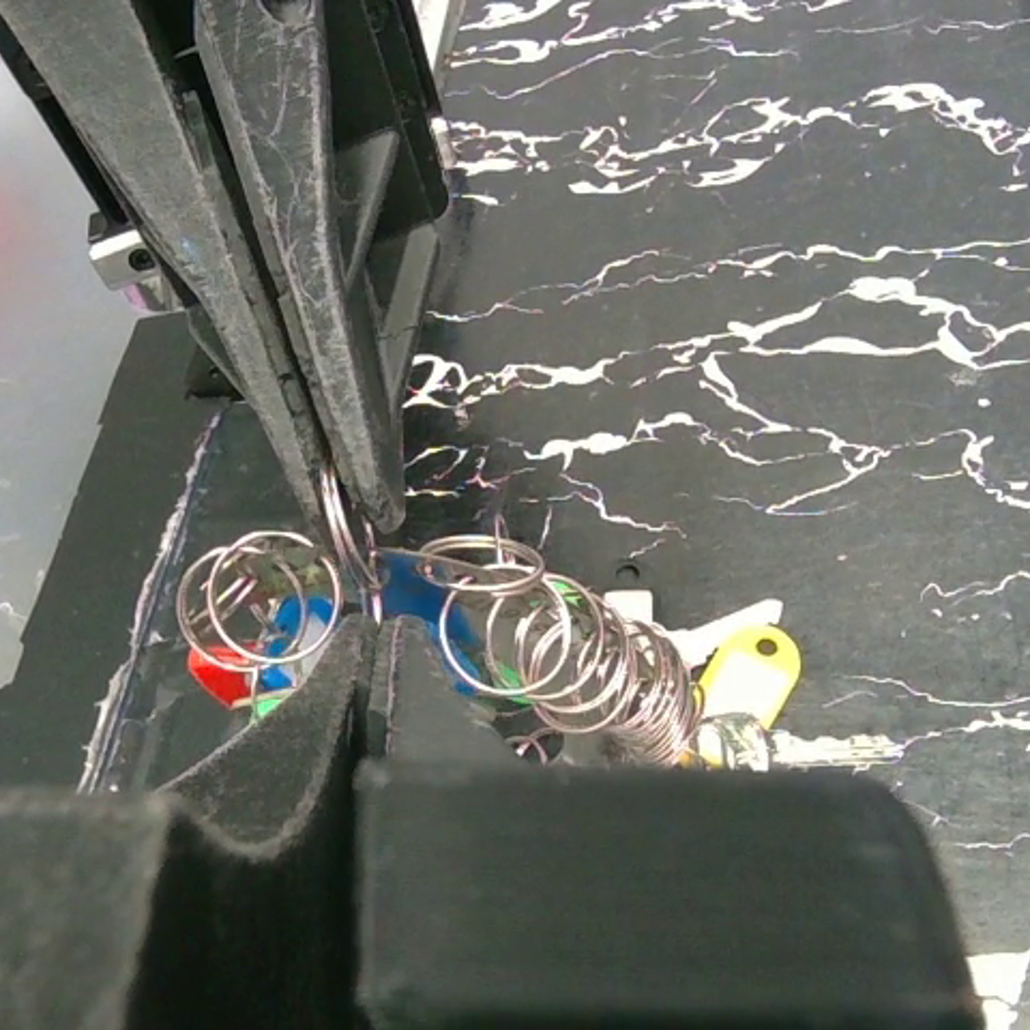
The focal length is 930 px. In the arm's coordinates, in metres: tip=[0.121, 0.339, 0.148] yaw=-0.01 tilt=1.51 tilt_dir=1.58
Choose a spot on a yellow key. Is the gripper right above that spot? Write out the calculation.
Yellow key: at (752, 674)
Where the gripper would land: (541, 867)
Gap right in the image: about 0.065 m
Gap up in the image: about 0.045 m
Image right, in the arm's axes = (cos(yaw), sin(yaw)) = (cos(-0.01), sin(-0.01)) = (1.000, -0.010)
Image up, in the arm's axes = (-sin(yaw), cos(yaw)) = (0.010, 1.000)
Move = gap right * image right + gap up * image up = 0.065 * (1.000, -0.010) + 0.045 * (0.010, 1.000) = (0.065, 0.044) m
Goal = tip + move = (0.121, 0.339) + (0.065, 0.044) = (0.186, 0.383) m
Distance to move = sqrt(0.065^2 + 0.044^2) = 0.078 m
Lined up (within 0.02 m)? 0.078 >= 0.02, so no
